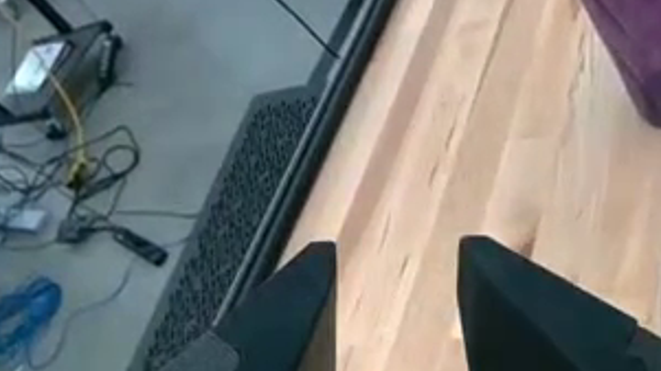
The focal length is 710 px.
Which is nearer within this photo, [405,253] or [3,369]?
[405,253]

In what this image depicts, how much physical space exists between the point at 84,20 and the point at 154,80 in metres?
1.043

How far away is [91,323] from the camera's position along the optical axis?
2117 mm

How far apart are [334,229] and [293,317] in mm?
560

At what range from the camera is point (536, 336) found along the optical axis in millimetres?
75

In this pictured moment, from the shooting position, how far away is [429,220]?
58.6cm

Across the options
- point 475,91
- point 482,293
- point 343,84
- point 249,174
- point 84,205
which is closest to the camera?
point 482,293

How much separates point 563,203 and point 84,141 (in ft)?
8.676

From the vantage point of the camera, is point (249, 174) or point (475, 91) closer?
point (475, 91)

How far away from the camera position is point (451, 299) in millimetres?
529

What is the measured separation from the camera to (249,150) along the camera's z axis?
1161 millimetres

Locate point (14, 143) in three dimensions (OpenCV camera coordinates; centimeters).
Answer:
(-140.2, -18.7, 314.3)

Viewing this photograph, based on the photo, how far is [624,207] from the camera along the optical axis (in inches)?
19.68

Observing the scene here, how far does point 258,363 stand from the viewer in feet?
0.218

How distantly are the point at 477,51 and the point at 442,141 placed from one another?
0.367 ft

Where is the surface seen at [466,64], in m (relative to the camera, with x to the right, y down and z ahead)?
(0.131, -0.117, 0.681)

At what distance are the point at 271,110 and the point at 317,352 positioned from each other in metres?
1.140

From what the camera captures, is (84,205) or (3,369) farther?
(84,205)

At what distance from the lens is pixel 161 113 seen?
2.731 meters

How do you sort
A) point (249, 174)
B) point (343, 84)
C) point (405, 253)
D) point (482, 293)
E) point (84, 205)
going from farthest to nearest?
point (84, 205) → point (249, 174) → point (343, 84) → point (405, 253) → point (482, 293)

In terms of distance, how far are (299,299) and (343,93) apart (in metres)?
0.670

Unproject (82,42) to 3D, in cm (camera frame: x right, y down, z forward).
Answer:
(-113.1, -65.2, 321.0)

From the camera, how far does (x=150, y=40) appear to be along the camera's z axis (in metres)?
3.198
